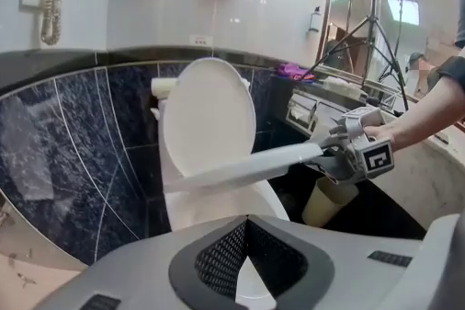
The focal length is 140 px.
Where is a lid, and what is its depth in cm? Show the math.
Pixel: (209, 120)
Opposite edges: (163, 127), (251, 100)
Size in the image = sqrt((251 - 163)^2 + (127 - 100)^2) = 92 px
Actual size ≈ 33.8 cm
Distance = focal length * actual size / size in the image = 140 * 33.8 / 92 = 51.4 cm
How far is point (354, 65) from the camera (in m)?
0.771
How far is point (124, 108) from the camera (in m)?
0.504
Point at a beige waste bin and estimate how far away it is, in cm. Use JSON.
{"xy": [328, 199], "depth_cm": 63.3}
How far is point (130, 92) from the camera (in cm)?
48.7
